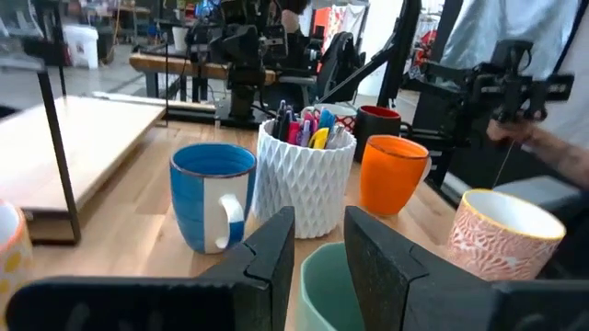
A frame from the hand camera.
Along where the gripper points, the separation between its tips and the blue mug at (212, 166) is 229 millimeters.
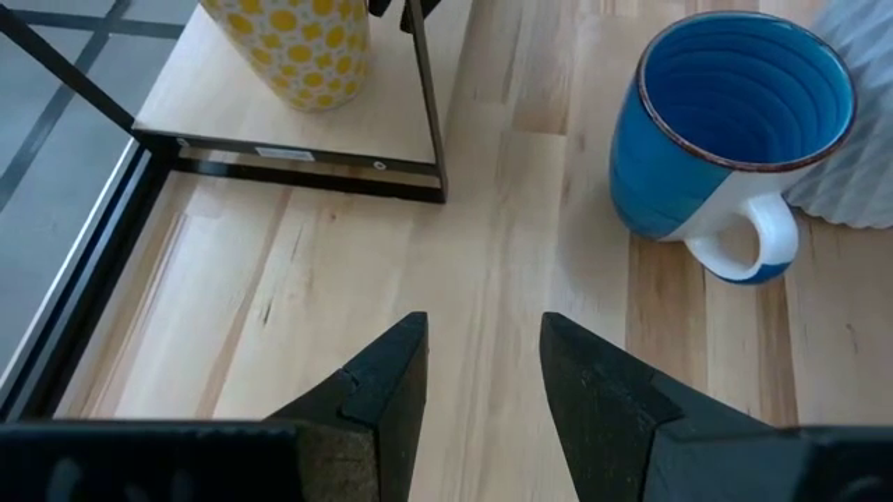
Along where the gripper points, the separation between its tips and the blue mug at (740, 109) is 150 millimeters.
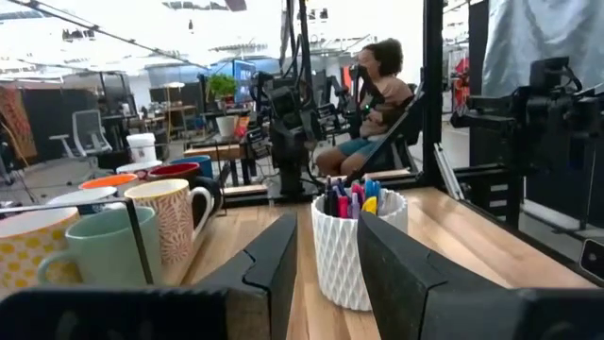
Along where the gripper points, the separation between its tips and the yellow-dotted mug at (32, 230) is 172 millimeters.
